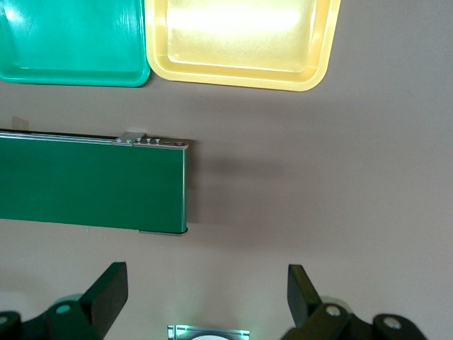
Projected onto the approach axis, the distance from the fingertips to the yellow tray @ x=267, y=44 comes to 0.27 meters.
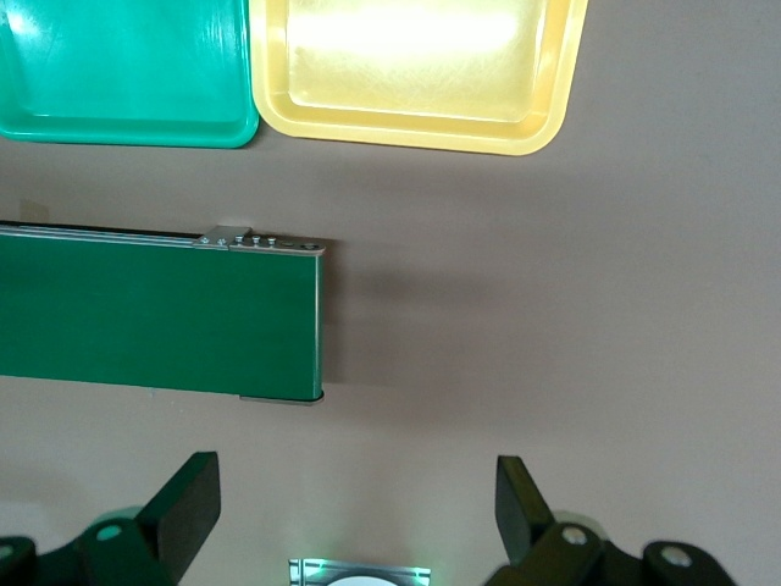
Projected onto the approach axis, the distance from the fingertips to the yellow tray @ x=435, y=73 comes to 0.27 meters.
